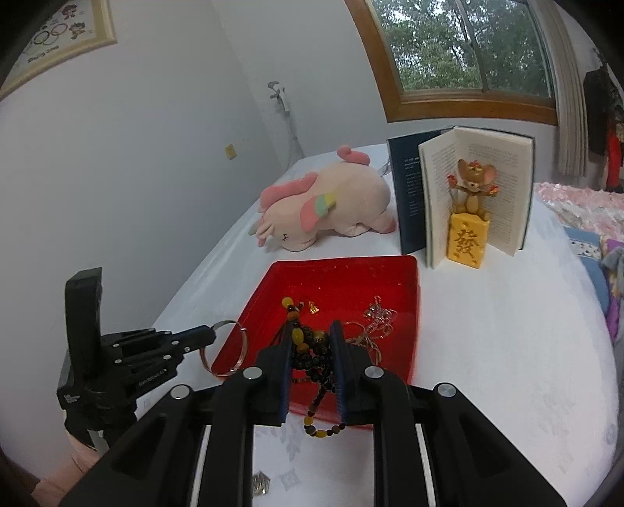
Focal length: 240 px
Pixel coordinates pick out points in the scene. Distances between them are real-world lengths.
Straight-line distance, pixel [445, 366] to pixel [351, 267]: 20.7 cm.
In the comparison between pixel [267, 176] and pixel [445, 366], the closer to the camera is pixel [445, 366].
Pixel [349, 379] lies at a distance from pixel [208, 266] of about 66.6 cm.
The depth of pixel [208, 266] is 65.9 cm.
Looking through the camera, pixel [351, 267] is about 37.8 cm away.
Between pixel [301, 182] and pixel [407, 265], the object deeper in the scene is pixel [301, 182].
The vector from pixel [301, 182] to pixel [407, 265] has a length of 26.7 cm.
